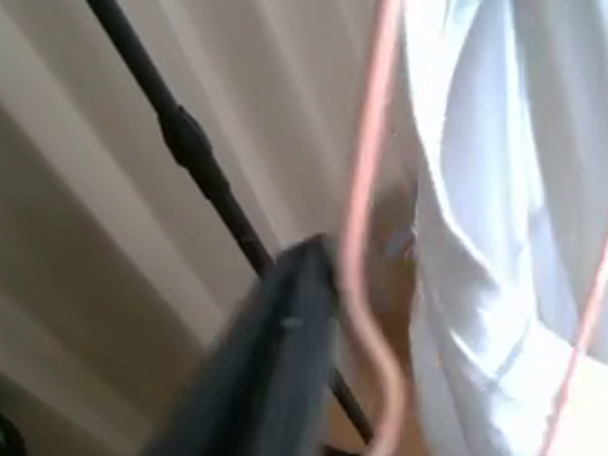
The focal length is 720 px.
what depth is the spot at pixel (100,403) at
Around 99.4cm.
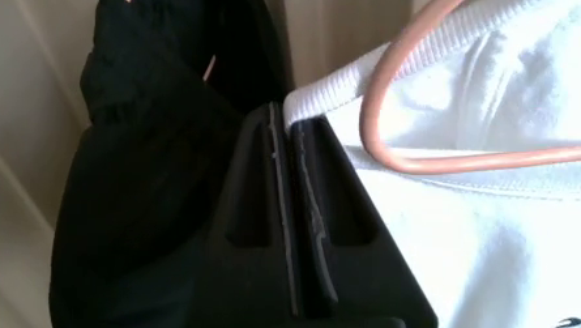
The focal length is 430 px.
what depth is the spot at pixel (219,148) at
Around 31.0cm.
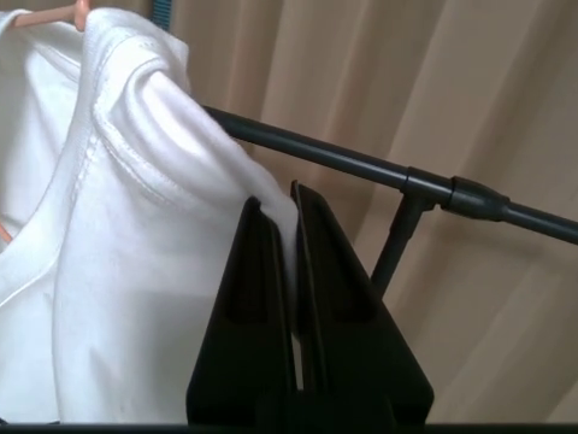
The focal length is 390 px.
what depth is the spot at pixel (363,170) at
Around 36.5cm.
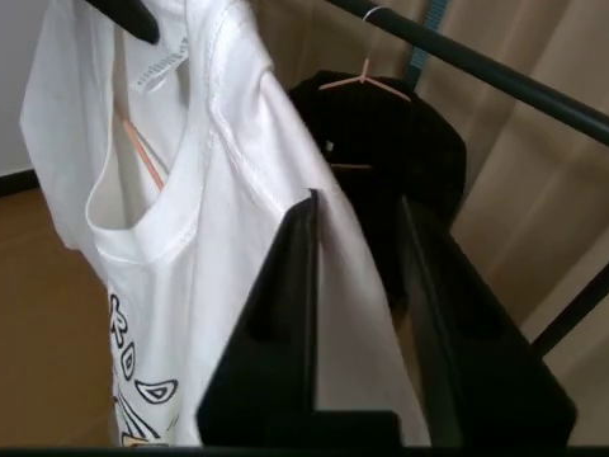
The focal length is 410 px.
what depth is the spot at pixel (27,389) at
Around 117.8cm.
